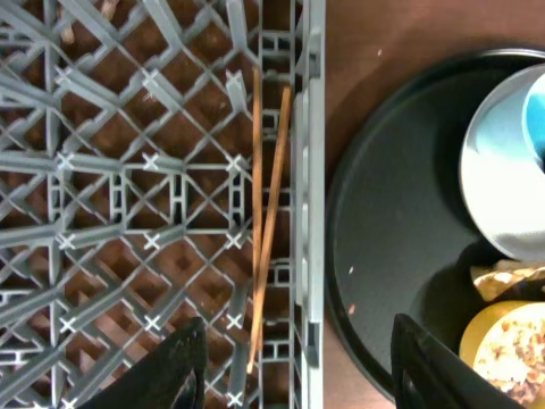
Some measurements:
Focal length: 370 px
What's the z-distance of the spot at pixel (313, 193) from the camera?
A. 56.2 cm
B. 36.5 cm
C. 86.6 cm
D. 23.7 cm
D. 23.7 cm

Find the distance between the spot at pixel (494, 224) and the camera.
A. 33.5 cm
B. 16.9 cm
A. 33.5 cm

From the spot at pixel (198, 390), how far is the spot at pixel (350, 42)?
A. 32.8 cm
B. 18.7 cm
A. 32.8 cm

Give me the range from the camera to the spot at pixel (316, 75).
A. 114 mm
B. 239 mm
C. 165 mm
B. 239 mm

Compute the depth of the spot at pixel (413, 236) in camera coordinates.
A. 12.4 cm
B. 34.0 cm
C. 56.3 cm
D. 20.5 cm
B. 34.0 cm

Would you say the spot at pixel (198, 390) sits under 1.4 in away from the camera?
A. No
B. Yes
A. No

